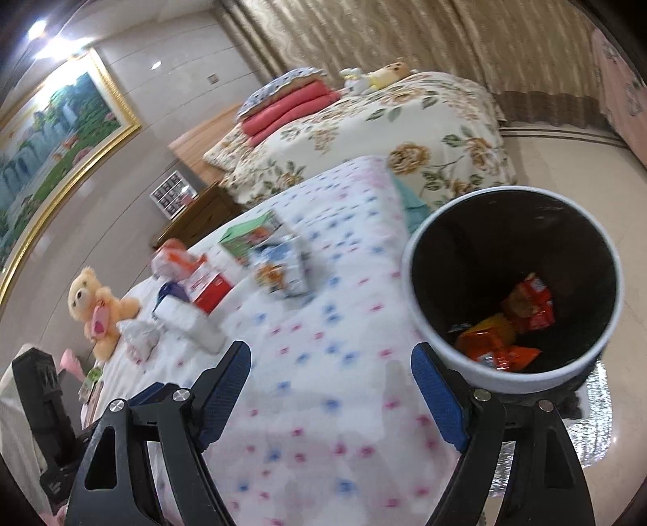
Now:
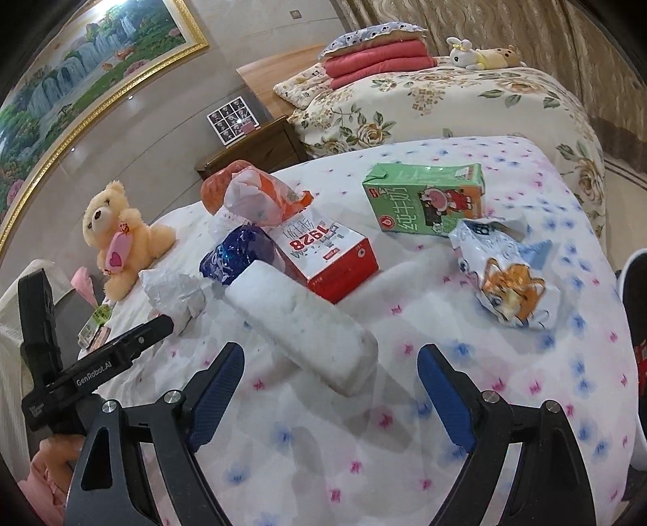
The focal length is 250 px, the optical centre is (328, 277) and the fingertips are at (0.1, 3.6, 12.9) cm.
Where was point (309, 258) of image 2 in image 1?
[197, 291]
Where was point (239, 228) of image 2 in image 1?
[164, 285]
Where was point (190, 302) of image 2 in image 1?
[149, 336]
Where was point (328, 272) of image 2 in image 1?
[204, 295]
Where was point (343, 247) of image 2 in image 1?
[209, 281]
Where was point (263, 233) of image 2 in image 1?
[177, 284]
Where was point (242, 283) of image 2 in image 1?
[159, 308]
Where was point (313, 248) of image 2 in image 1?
[199, 286]
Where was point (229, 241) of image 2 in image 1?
[160, 293]
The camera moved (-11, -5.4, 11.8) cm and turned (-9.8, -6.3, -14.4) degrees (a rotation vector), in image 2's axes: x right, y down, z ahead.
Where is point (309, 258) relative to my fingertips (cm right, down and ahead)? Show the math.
In image 1: (197, 291)
Lens distortion: too large to triangulate
Depth: about 16.5 cm
Right of the camera = (x - centre x) * depth / focal length = (309 - 328) * 16.5 / 250 = -1.3 cm
Down from the camera = (y - centre y) * depth / focal length = (258 - 277) * 16.5 / 250 = -1.3 cm
From the fingertips = (right, down, depth) - fingertips = (-1.3, -1.3, 16.5) - (0.1, 3.6, 12.9) = (-1.4, -4.9, 3.6) cm
Between the fingers? no
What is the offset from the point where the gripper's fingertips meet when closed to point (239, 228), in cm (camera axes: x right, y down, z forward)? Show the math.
In image 1: (164, 285)
Lens distortion: too large to triangulate
Depth: about 18.2 cm
Right of the camera: about -6.9 cm
Down from the camera: about -3.8 cm
From the fingertips = (right, down, depth) - fingertips = (-6.9, -3.8, 18.2) - (0.1, 3.6, 12.9) = (-7.0, -7.4, 5.3) cm
Between the fingers? no
